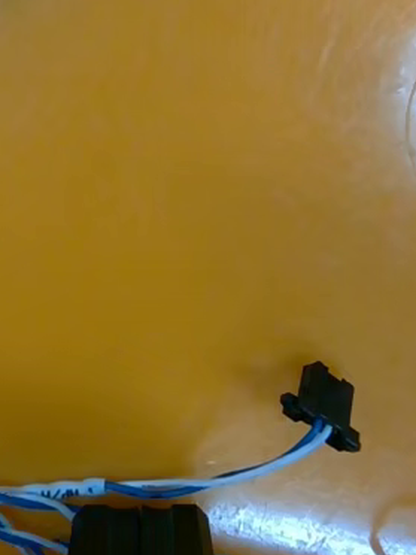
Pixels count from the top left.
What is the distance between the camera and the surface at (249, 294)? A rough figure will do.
Roughly 9 centimeters from the viewpoint.

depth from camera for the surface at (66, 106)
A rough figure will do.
Roughly 8 centimeters from the viewpoint.

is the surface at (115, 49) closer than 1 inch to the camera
No

